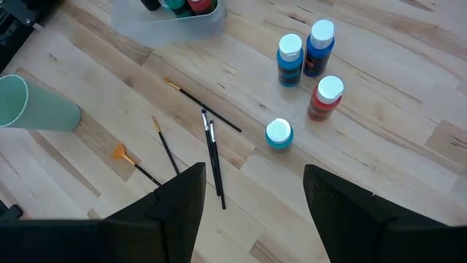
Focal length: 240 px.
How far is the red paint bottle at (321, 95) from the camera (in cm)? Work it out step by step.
Actual span ≈ 3.4 cm
Endpoints: (313, 90), (337, 106)
Span in pixels = √((337 - 313)² + (106 - 90)²) = 29 px
Depth = focal length · actual span / span in pixels = 240 · 3.4 / 29 = 28.1 cm
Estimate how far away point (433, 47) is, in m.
0.336
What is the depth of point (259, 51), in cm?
39.3
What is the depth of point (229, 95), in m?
0.390
